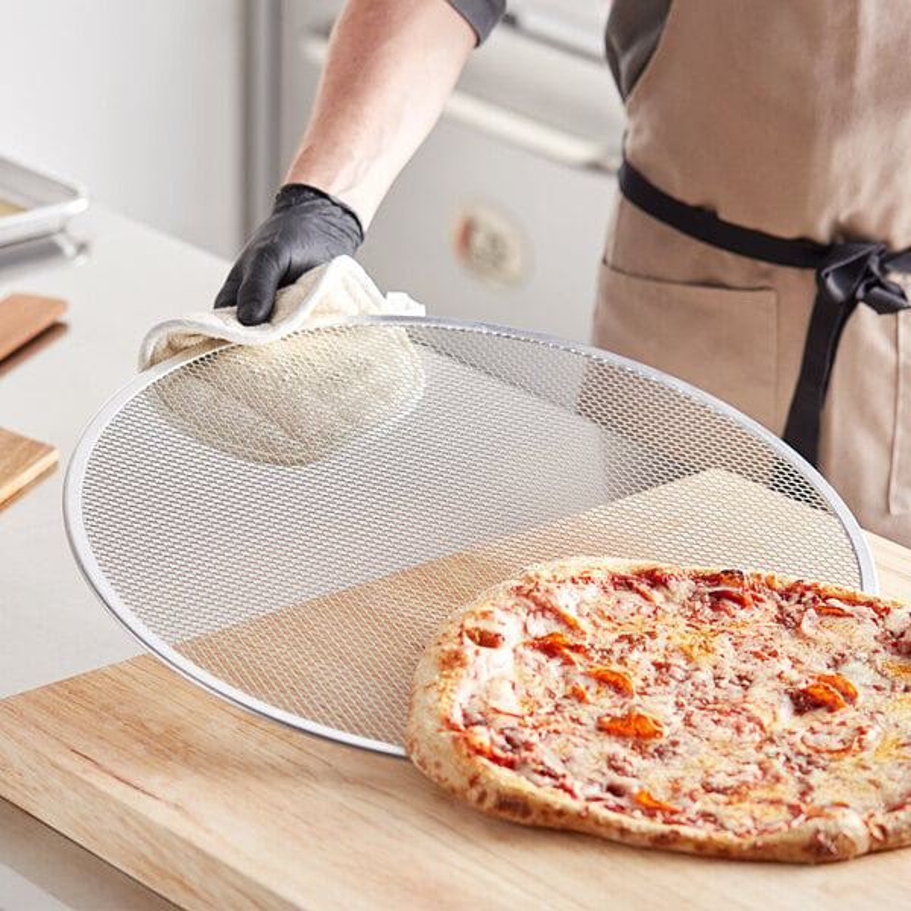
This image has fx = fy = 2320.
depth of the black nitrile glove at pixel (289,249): 142 cm.
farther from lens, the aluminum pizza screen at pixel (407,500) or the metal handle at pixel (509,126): The metal handle.
